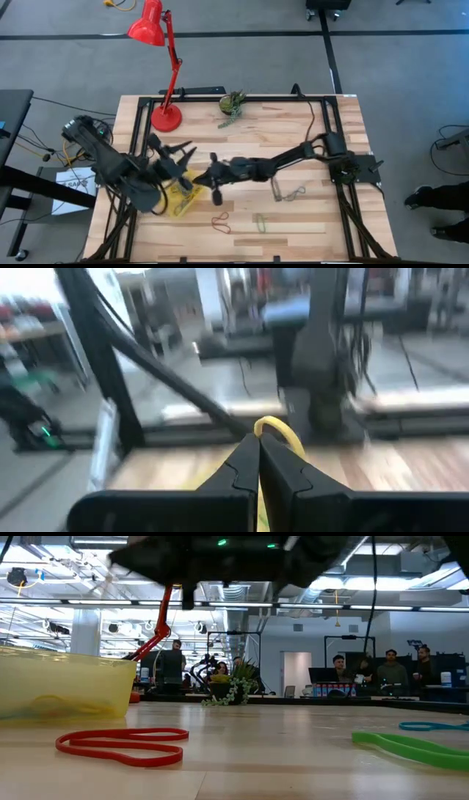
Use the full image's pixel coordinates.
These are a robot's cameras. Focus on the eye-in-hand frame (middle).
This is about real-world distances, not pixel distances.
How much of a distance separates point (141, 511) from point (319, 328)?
1.173 feet

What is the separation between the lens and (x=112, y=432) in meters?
0.416

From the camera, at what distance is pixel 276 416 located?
50.3 cm

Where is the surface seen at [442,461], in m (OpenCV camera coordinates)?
(0.294, 0.086, 0.336)

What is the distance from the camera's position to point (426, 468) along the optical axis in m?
0.330

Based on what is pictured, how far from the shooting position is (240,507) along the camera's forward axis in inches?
1.41

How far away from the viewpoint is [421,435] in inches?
15.21

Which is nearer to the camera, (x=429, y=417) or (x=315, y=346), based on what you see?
(x=315, y=346)

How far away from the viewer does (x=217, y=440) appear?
436 mm

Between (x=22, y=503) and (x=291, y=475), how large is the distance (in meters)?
0.481

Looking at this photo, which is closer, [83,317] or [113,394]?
[83,317]

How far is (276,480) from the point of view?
7.4 centimetres

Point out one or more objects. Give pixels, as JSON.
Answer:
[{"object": "yellow rubber band", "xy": [276, 427]}]

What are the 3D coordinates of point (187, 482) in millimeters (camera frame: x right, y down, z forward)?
(-75, 124, 367)

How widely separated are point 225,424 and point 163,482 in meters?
0.133

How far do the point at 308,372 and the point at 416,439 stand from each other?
215 mm

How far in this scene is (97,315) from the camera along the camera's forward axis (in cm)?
36.8

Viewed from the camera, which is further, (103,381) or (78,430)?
(78,430)
